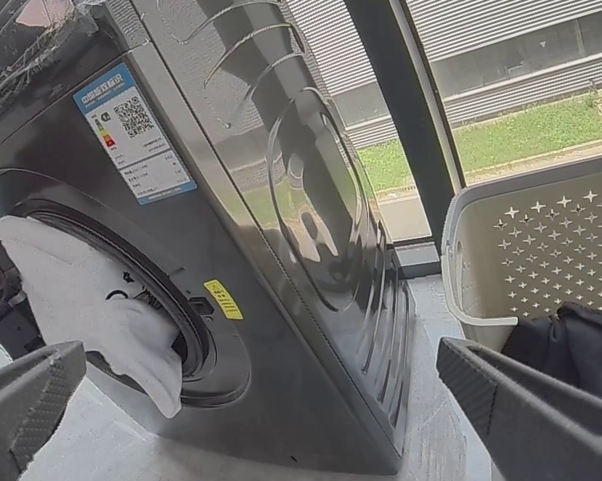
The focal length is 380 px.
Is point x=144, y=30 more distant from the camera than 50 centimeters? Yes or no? No.
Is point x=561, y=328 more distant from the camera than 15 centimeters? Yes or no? Yes.
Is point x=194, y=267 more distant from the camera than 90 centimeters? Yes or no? No.
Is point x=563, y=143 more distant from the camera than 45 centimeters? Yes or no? Yes.
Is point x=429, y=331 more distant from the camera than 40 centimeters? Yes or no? Yes.
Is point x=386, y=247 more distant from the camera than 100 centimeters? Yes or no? No.
